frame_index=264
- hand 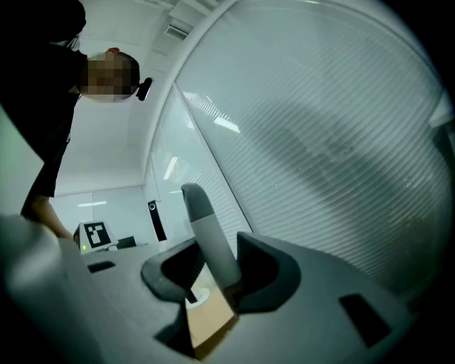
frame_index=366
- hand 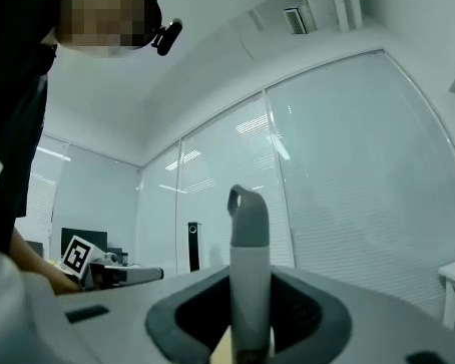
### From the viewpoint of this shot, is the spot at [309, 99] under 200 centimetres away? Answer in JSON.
{"estimate": true}

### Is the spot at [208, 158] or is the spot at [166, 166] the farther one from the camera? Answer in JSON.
{"estimate": "spot at [166, 166]"}

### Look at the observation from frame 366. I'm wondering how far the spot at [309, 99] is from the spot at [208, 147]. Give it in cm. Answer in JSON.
{"estimate_cm": 101.7}

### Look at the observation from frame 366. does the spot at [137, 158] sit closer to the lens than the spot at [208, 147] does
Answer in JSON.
{"estimate": false}

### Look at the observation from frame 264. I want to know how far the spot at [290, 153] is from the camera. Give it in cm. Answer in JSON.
{"estimate_cm": 33.5}

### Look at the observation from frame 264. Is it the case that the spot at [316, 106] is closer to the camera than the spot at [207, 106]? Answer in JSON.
{"estimate": true}

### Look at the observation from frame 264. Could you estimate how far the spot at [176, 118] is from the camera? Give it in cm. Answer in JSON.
{"estimate_cm": 83.8}

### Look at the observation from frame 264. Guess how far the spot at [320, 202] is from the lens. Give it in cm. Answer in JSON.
{"estimate_cm": 28.4}

